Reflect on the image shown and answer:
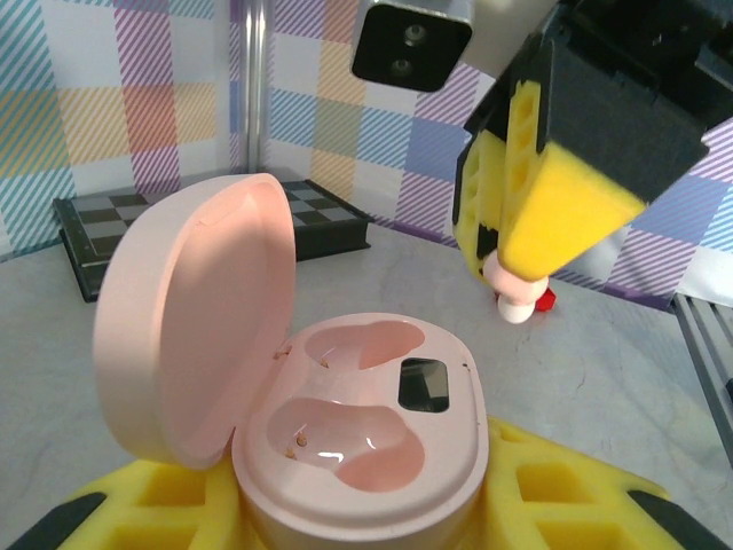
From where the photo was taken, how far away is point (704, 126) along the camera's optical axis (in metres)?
0.144

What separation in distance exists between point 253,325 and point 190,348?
0.082 ft

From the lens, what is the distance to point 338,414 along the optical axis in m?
0.073

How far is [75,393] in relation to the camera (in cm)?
33.6

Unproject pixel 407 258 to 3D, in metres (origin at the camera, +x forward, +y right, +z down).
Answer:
(0.626, 0.065, -0.025)

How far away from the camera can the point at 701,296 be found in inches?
25.04

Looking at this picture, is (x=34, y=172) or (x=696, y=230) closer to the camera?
(x=34, y=172)

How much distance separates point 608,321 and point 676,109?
465mm

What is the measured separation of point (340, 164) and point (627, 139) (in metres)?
0.692

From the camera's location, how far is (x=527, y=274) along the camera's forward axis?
0.460 ft

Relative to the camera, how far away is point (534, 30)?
6.70 inches

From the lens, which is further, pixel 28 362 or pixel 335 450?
pixel 28 362

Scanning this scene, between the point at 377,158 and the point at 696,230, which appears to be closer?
the point at 696,230

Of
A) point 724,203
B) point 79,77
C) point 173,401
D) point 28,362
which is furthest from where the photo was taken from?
point 724,203

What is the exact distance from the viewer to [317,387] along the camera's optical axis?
0.077m

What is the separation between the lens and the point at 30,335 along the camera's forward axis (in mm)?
384

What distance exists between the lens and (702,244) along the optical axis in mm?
613

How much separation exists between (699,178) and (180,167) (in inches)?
29.25

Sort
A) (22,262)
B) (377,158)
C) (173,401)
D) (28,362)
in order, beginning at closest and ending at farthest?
1. (173,401)
2. (28,362)
3. (22,262)
4. (377,158)

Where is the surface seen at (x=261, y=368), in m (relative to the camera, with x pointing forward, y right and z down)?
(0.091, -0.020, 0.019)

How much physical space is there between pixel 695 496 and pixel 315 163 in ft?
2.270

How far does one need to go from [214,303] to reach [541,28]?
14.7 centimetres

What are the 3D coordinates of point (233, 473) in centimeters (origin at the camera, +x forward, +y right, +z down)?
(6.5, -1.8, 2.9)
